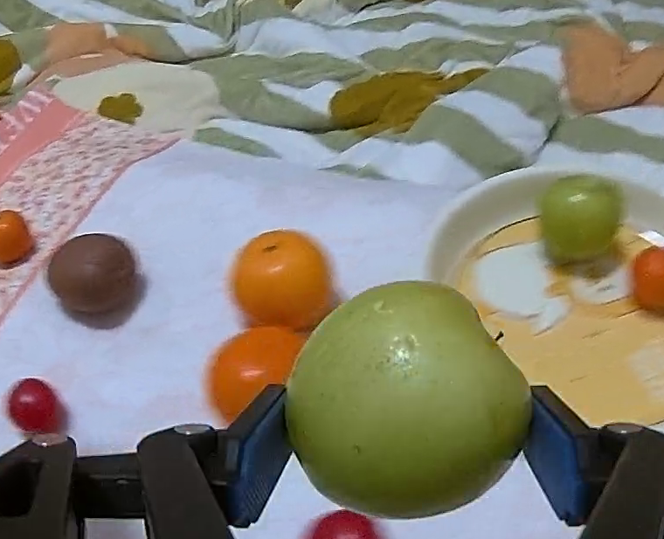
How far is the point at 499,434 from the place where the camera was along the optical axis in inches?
4.56

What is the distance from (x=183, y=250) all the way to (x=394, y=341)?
0.323m

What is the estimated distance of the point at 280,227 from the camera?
17.06 inches

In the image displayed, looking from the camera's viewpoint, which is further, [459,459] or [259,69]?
[259,69]

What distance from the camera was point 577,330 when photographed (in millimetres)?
344

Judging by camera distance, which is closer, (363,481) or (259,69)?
(363,481)

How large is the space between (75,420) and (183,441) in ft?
0.894

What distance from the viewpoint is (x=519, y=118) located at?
2.537 ft

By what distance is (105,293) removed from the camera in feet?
1.224

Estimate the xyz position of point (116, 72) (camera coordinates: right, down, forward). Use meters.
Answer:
(-0.324, -0.285, 0.900)

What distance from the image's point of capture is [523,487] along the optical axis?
0.288m

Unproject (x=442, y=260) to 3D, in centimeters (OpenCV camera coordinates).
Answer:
(6.3, -0.5, 36.8)

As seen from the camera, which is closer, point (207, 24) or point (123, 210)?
point (123, 210)

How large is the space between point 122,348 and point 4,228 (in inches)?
5.45

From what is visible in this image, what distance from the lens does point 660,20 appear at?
1013 mm

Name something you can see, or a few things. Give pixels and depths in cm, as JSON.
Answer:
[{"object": "small orange", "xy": [656, 275], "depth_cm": 33.1}, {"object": "small green apple", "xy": [578, 216], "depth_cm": 35.2}, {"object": "mandarin", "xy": [8, 235], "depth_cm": 41.9}, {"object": "crumpled striped quilt", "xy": [351, 55], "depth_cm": 93.9}, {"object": "cream bowl", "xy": [465, 230], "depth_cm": 38.5}, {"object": "kiwi", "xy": [93, 275], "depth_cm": 37.1}]

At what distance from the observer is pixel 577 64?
83.2 centimetres

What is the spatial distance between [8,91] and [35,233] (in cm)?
70.5
